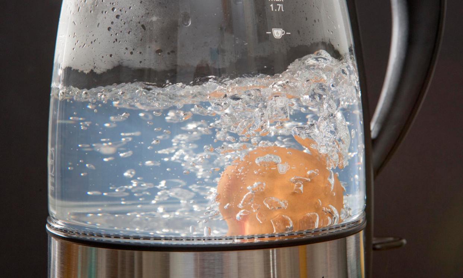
Question: Is the brown egg located at x=279, y=193 small enough across to fit a 2 cm opening?
Answer: Nope.

Question: longest dimension the brown egg located at x=279, y=193
No need to be exact. Reply in plain English.
Answer: Approximately 5 cm.

